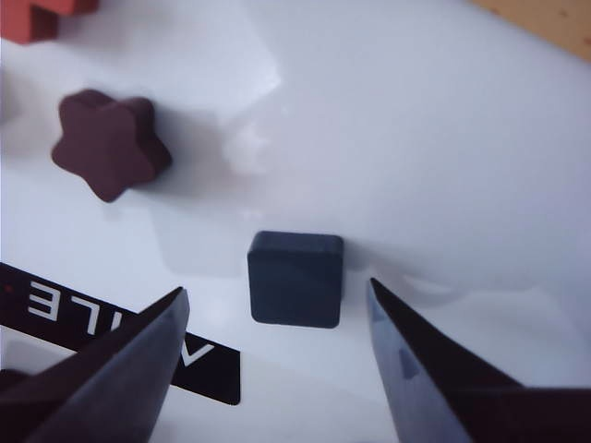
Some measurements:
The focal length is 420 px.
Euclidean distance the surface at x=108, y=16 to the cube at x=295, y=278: 3.6 inches
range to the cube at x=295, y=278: 5.3 inches
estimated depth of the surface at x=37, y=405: 2.6 inches
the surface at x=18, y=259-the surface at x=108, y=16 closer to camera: the surface at x=108, y=16
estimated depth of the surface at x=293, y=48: 4.5 inches
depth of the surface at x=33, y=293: 8.7 inches
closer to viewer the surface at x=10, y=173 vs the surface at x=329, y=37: the surface at x=329, y=37
